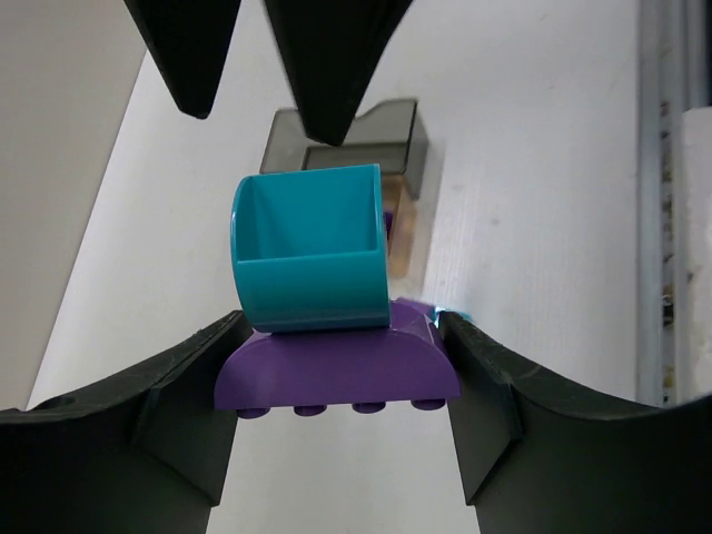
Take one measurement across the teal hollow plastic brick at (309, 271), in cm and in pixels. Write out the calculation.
Actual size: about 3.6 cm
Opposite edges: (304, 172), (313, 329)
Size in the image = sqrt((313 - 304)^2 + (329 - 172)^2) = 157 px
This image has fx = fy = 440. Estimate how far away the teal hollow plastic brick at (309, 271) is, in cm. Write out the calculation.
Depth = focal length * actual size / size in the image = 440 * 3.6 / 157 = 10.1 cm
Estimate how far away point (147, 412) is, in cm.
8.0
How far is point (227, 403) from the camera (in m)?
0.111
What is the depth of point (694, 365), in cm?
31.9
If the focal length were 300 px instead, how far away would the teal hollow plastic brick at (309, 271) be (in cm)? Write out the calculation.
Depth = focal length * actual size / size in the image = 300 * 3.6 / 157 = 6.9 cm
